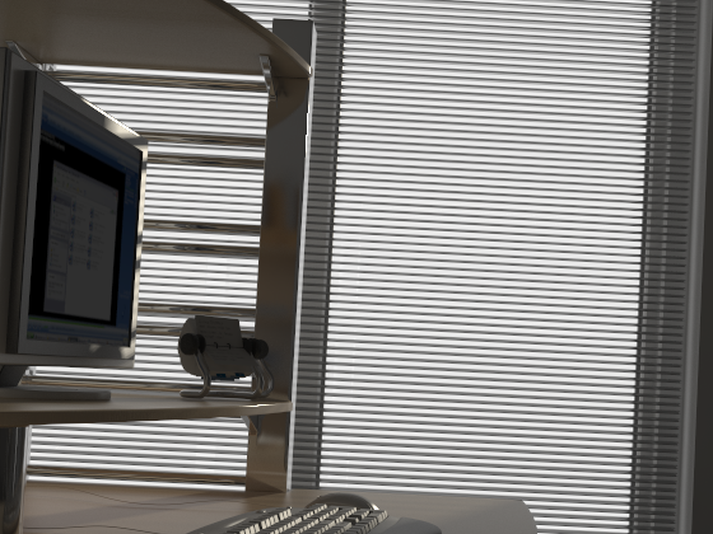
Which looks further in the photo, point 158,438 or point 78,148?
point 158,438

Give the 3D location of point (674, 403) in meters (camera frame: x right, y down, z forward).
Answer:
(0.82, 0.35, 2.84)

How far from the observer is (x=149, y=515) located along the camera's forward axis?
1581mm

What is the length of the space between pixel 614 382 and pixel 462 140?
759 mm

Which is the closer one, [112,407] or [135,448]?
[112,407]

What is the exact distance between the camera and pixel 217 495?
1864 millimetres

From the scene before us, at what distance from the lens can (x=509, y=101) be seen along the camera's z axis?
10.0 ft

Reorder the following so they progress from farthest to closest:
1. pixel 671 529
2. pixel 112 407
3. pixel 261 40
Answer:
pixel 671 529
pixel 261 40
pixel 112 407

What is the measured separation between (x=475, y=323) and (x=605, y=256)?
42cm

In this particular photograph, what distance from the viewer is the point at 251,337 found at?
6.60ft

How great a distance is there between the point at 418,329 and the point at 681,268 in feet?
2.37

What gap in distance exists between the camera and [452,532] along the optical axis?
1543 millimetres

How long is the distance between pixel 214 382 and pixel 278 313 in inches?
37.9

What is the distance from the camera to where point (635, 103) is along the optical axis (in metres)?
2.94

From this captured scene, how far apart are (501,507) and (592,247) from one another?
51.1 inches

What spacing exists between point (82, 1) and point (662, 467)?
1.87m

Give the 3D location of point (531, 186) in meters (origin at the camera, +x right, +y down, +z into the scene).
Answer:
(0.47, -0.22, 3.03)

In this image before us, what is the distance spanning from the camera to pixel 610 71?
2951 millimetres

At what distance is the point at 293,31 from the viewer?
203 centimetres

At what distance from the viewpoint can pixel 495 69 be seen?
10.1 feet

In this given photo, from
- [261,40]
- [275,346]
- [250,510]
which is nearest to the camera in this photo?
[250,510]

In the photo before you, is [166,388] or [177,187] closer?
[166,388]

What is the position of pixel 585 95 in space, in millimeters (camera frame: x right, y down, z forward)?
(619, -463, 3048)
